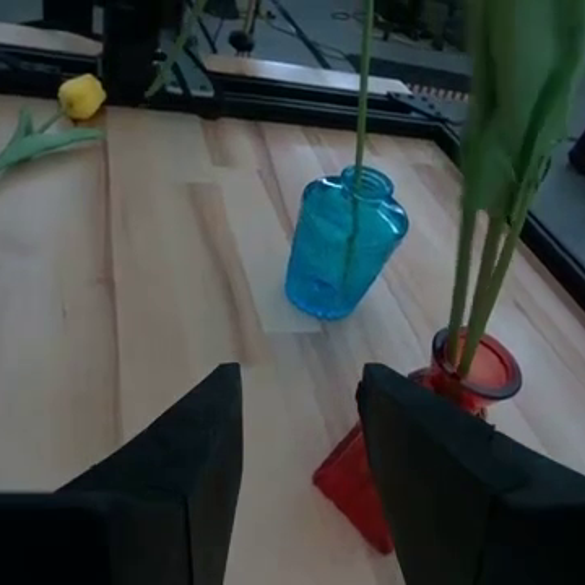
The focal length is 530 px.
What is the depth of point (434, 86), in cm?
332.7
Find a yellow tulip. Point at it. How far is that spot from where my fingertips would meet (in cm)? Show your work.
Where the fingertips would meet: at (308, 384), depth ≈ 10.9 cm
Yellow tulip: at (72, 95), depth ≈ 46.8 cm
Forward = object depth − fingertip depth = 46.8 − 10.9 = 35.9 cm
Right of the fingertips ≈ -17.5 cm
Down from the fingertips ≈ -19.7 cm
Total distance = √(forward² + right² + down²) = √(35.9² + (-17.5)² + (-19.7)²) = 44.5 cm
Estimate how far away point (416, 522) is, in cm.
7.9
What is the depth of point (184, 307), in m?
0.344
